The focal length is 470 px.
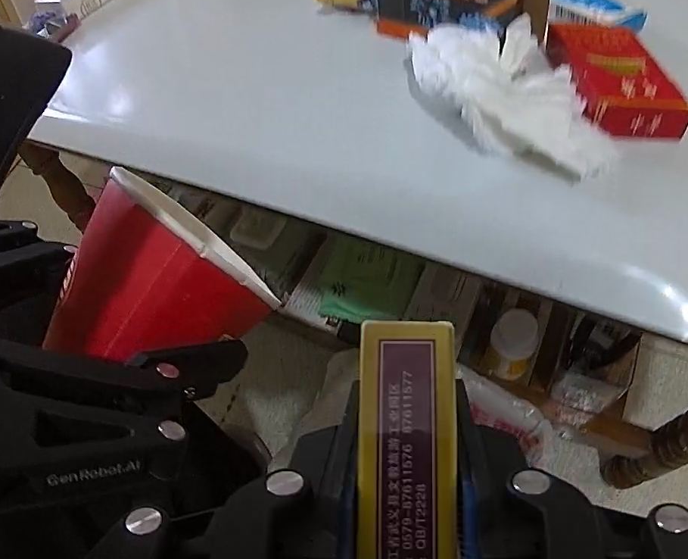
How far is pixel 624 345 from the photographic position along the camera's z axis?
404mm

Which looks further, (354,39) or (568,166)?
(354,39)

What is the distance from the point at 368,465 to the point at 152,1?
51.7 centimetres

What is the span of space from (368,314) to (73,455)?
42.4 cm

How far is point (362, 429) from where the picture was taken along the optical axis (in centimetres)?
8.7

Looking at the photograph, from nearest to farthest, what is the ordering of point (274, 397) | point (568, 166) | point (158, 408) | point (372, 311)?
1. point (158, 408)
2. point (568, 166)
3. point (372, 311)
4. point (274, 397)

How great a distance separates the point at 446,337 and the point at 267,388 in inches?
26.24

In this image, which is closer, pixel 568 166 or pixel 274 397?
pixel 568 166

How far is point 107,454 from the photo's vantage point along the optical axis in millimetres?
98

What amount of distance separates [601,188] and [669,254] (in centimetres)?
4.3

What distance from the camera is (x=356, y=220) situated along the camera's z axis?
0.667 feet

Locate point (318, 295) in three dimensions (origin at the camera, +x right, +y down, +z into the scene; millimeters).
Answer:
(-31, 20, 567)

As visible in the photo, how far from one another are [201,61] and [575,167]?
26.0 cm

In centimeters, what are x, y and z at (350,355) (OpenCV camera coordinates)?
(0.6, 8.2, 49.9)

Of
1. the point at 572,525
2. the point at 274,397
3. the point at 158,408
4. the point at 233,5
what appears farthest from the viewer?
the point at 274,397

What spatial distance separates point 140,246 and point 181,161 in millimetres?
118

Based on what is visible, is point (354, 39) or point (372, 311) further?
point (372, 311)

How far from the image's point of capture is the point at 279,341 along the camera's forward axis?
0.764m

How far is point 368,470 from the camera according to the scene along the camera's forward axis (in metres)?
0.083

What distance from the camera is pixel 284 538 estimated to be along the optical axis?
69 mm

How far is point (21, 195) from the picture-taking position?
4.026 ft

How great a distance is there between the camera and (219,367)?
0.164m

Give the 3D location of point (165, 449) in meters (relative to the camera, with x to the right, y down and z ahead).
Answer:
(-0.048, 0.044, 0.111)
